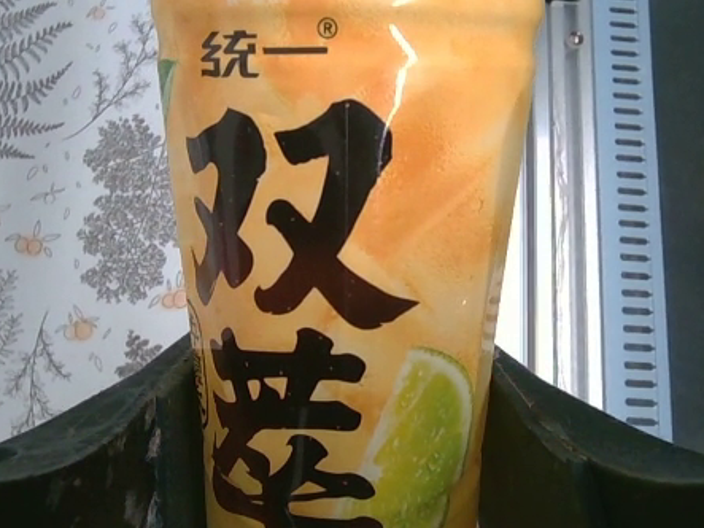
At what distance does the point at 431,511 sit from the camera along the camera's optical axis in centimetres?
9.9

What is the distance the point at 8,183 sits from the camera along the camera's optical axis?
38.1cm

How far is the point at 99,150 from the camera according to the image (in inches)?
15.32

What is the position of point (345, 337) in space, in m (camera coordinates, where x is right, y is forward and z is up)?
(-0.001, 0.086, -0.010)

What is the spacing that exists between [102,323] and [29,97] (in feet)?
0.52

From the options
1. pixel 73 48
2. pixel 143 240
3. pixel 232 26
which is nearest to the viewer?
pixel 232 26

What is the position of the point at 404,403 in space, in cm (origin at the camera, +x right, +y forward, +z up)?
(0.8, 9.0, -2.0)

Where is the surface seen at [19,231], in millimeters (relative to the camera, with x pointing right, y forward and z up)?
(-204, 375, 20)

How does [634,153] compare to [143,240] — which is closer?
[143,240]

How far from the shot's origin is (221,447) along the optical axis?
0.326 feet

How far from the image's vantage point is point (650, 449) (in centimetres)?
7.7

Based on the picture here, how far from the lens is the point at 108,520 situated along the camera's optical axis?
7.5 cm

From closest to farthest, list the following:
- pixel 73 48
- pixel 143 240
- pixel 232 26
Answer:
pixel 232 26, pixel 143 240, pixel 73 48

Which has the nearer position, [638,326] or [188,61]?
[188,61]

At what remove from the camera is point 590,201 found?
399 mm

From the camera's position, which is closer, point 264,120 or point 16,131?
point 264,120

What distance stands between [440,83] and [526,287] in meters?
0.32

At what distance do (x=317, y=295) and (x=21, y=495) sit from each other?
42 millimetres

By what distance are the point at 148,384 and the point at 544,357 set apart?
1.020ft

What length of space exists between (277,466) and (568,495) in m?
0.04

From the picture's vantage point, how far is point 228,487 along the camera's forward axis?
0.331 feet

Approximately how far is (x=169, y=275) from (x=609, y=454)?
1.083 ft

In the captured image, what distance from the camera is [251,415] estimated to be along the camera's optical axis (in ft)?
0.30
